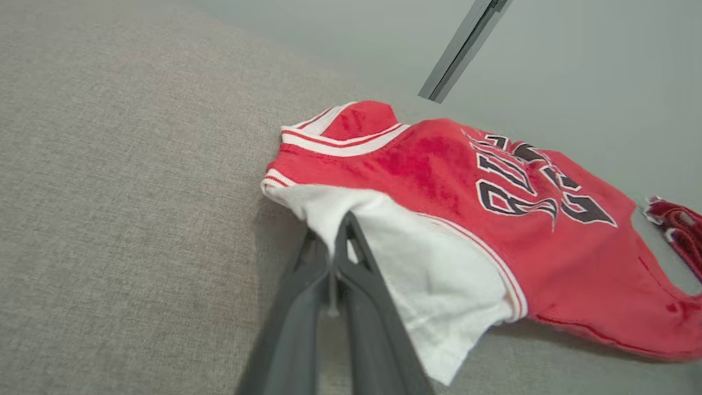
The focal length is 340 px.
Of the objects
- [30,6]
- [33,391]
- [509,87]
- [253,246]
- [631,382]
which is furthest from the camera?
[509,87]

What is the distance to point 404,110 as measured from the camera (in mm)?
386

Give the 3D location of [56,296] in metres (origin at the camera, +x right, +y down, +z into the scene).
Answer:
(-0.124, 0.042, 0.136)

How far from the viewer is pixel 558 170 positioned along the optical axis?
30.7 centimetres

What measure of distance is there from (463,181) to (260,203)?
0.140 meters

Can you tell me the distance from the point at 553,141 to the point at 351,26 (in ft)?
1.906

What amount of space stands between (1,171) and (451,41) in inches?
28.92

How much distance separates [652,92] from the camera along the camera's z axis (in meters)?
0.776

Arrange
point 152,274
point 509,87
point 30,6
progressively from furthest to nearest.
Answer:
point 509,87
point 30,6
point 152,274

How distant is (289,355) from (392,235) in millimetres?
72

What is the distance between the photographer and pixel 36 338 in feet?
0.411

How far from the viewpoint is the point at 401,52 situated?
712 millimetres

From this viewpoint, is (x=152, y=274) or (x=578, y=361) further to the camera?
(x=578, y=361)

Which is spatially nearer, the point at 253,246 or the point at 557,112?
the point at 253,246

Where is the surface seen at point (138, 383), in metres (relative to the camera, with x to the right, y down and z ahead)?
(-0.084, 0.074, 0.131)

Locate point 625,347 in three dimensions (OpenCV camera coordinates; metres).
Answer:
(0.194, 0.106, 0.239)

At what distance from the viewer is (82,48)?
247 mm

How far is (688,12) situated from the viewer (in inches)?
25.85

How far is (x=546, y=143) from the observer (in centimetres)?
86.7

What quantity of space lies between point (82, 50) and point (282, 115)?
15.8 cm

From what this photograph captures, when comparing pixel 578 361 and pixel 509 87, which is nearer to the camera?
pixel 578 361

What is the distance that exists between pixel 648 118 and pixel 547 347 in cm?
89.1

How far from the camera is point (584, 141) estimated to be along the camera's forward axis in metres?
0.869
